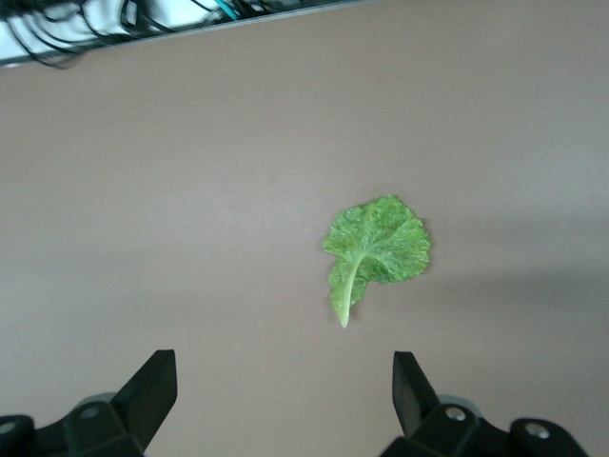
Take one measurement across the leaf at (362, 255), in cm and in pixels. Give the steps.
Real size ≈ 13.9 cm
Edge pixels: (328, 279), (416, 218)
Size in pixels = √((416 − 328)² + (279 − 218)²) = 107 px
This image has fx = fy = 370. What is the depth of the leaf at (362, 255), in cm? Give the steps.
Distance from the camera = focal length × real size / size in pixels = 370 × 13.9 / 107 = 48.1 cm
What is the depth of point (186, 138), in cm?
52.8
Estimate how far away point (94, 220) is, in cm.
56.4
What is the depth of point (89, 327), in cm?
57.4
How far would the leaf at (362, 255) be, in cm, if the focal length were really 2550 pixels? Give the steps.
Distance from the camera = focal length × real size / size in pixels = 2550 × 13.9 / 107 = 331.3 cm
